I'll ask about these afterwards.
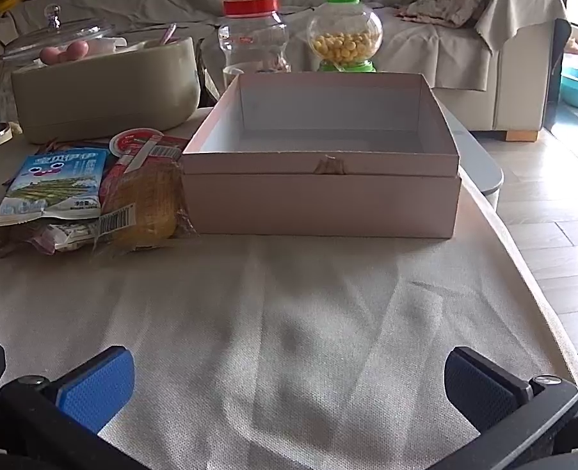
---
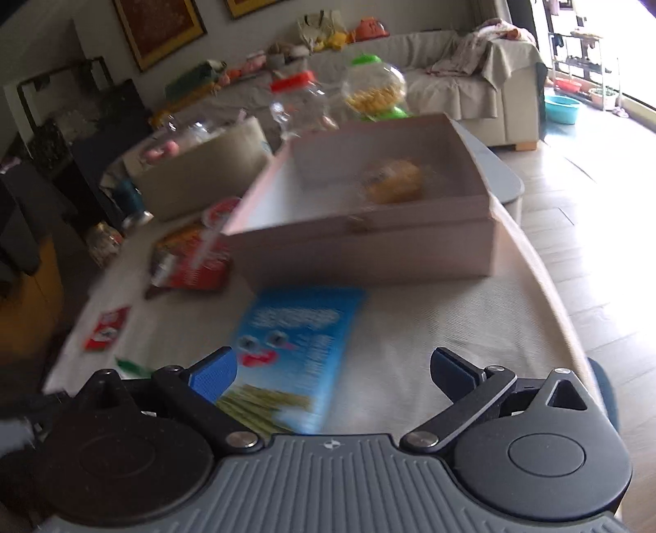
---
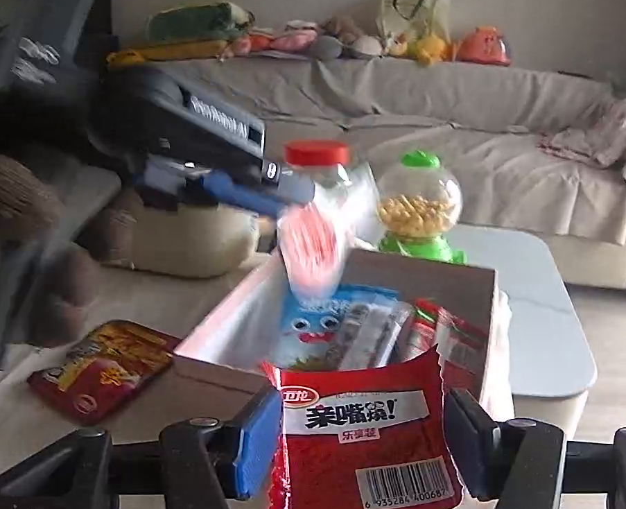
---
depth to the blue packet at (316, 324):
387 mm
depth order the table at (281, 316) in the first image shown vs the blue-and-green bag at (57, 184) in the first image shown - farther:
the blue-and-green bag
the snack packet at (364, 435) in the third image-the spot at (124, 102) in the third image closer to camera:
the snack packet at (364, 435) in the third image
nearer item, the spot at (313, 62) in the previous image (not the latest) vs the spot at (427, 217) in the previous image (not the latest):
the spot at (427, 217) in the previous image (not the latest)
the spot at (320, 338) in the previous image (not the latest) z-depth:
193 mm
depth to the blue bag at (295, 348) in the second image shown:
193 mm
